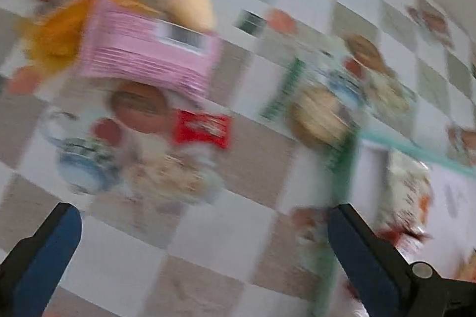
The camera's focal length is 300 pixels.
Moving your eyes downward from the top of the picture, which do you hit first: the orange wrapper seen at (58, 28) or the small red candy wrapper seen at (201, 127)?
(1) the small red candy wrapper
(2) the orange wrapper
2
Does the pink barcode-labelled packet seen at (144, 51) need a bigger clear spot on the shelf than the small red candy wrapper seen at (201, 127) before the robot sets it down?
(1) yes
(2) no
1
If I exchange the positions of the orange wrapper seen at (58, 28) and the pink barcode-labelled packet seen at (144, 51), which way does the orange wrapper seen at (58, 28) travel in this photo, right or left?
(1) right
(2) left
1
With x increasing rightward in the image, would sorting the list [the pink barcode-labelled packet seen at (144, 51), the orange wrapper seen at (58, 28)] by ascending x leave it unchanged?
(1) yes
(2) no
2
